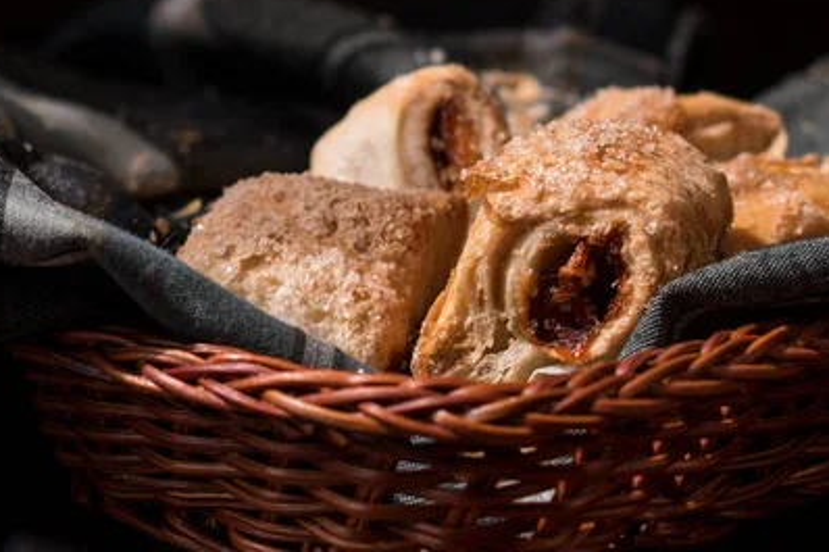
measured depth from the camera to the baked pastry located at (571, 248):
35.8 cm
